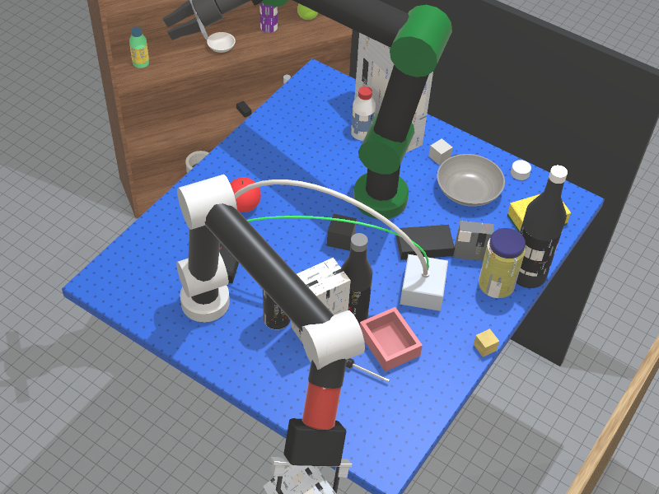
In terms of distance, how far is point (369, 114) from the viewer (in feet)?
7.33

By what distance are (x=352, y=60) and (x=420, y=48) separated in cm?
92.2

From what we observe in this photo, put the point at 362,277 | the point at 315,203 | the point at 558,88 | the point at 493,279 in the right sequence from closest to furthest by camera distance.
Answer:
the point at 362,277 < the point at 493,279 < the point at 315,203 < the point at 558,88

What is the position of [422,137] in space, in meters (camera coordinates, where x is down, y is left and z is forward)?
(-0.243, -0.206, 2.265)

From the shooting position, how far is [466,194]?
2.19 meters

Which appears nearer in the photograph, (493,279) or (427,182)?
(493,279)

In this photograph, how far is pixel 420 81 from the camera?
73.40 inches

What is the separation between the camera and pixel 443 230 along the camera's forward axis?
82.44 inches

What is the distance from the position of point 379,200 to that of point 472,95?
0.53 meters

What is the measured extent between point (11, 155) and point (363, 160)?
185.5 centimetres

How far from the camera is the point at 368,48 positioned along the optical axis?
86.38 inches

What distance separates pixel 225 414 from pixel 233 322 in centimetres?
97.3

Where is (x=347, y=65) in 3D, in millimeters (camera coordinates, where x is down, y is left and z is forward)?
(-609, -59, 3411)

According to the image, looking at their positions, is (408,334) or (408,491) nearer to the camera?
(408,334)

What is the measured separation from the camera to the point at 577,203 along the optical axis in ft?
7.19

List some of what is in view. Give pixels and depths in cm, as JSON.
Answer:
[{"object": "block", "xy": [486, 342], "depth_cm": 191.5}, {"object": "bottle", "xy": [358, 277], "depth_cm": 185.1}]

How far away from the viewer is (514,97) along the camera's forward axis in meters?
2.43

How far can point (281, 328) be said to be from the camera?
195.0 cm
